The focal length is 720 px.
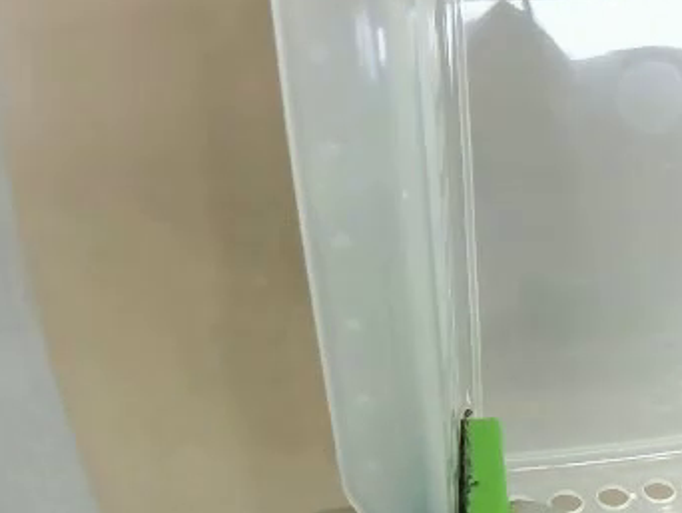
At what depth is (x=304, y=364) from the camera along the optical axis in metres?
0.19

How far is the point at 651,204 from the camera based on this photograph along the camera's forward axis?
0.549ft

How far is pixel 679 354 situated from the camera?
184mm

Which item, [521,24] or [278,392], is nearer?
[521,24]

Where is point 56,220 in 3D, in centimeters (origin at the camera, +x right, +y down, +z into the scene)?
(-7.8, -1.0, 18.7)

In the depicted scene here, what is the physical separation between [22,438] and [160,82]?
1.37 metres

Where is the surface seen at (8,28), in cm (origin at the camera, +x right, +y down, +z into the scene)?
(-8.6, -5.7, 16.6)

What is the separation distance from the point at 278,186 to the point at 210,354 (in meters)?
0.05

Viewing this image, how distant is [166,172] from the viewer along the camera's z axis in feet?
0.58

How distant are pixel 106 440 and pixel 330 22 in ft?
0.60

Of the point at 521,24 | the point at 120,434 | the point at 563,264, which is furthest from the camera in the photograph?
the point at 120,434

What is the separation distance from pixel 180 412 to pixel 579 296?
4.67 inches

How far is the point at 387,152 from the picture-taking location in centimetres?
7.9

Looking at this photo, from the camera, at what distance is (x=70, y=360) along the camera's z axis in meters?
0.21

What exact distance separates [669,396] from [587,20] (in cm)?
10.8

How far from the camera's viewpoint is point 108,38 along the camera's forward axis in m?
0.16

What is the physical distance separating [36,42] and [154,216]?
5.4cm

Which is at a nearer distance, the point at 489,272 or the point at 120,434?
the point at 489,272

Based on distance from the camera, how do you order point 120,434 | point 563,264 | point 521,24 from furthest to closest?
point 120,434 → point 563,264 → point 521,24

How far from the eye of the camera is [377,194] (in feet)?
0.26

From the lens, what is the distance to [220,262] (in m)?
0.18

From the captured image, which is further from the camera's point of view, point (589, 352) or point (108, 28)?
point (589, 352)

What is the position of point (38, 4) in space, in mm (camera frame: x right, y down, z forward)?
(-76, -61, 162)
